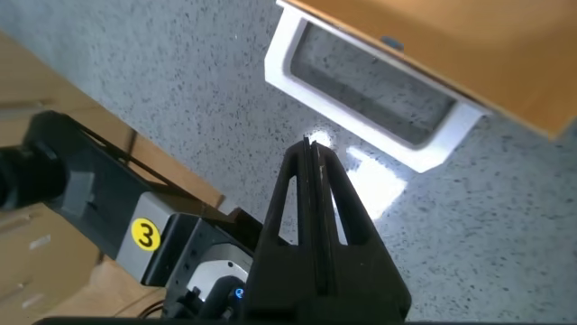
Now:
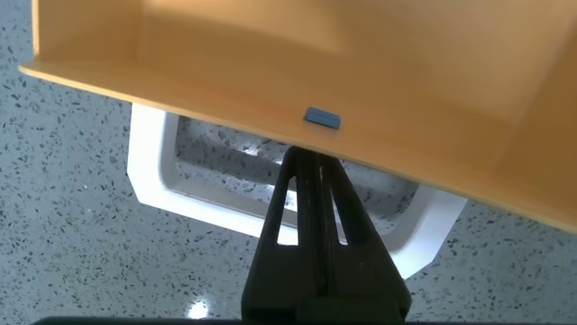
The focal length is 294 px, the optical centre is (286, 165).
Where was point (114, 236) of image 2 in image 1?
[242, 80]
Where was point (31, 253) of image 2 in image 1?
[183, 82]
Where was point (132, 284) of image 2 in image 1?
[240, 123]
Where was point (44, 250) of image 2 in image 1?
[192, 82]
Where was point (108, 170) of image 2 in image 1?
[256, 26]
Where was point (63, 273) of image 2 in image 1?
[198, 103]
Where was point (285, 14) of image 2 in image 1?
out of view
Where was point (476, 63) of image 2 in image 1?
out of view
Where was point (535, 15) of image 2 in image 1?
out of view
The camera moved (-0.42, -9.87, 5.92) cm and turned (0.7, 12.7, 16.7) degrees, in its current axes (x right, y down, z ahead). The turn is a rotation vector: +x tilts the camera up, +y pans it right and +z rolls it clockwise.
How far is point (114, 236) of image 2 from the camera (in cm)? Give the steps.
Same point in image 1: (242, 80)
Lens distortion: small
With the camera's turn undone = (242, 80) rotated by (-0.7, -12.7, -16.7) degrees = (149, 105)
Disparity in y = 105 − 236 = -131 px
Pixels from centre = 105 − 165 = -60 px
Depth = (focal length × move down − pixels from centre × move ahead) ÷ disparity = (294 × (-9.87) − (-60) × 5.92) ÷ (-131) = (-2901.78 − (-355.2)) ÷ (-131) = -2546.58 ÷ (-131) = 19.4 cm
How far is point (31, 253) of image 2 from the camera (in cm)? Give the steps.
Same point in image 1: (183, 82)
Lens distortion: small
With the camera's turn undone = (183, 82) rotated by (-0.7, -12.7, -16.7) degrees = (81, 123)
Disparity in y = 123 − 253 = -130 px
Pixels from centre = 123 − 165 = -42 px
Depth = (focal length × move down − pixels from centre × move ahead) ÷ disparity = (294 × (-9.87) − (-42) × 5.92) ÷ (-130) = (-2901.78 − (-248.64)) ÷ (-130) = -2653.14 ÷ (-130) = 20.4 cm
